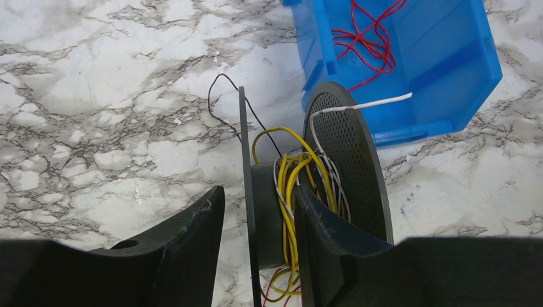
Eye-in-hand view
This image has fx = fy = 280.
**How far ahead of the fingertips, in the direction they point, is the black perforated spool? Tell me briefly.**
About 0.042 m.

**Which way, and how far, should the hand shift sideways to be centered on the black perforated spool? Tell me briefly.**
0.050 m to the right or so.

